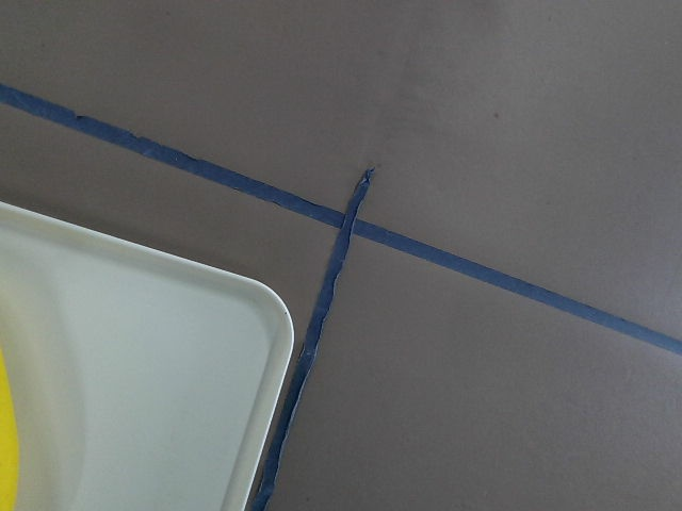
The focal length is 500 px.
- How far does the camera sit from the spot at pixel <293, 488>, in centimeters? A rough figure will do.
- The spot at pixel <293, 488> is at a depth of 29 cm.
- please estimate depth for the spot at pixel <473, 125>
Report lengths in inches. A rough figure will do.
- The spot at pixel <473, 125> sits 13 in from the camera.
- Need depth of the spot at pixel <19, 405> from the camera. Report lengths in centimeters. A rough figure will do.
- The spot at pixel <19, 405> sits 25 cm from the camera.
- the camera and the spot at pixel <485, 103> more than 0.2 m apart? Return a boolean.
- True
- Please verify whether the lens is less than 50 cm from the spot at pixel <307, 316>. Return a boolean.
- True
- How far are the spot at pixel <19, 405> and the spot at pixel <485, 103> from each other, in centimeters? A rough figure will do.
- Measured in 3D, the distance from the spot at pixel <19, 405> to the spot at pixel <485, 103> is 34 cm.
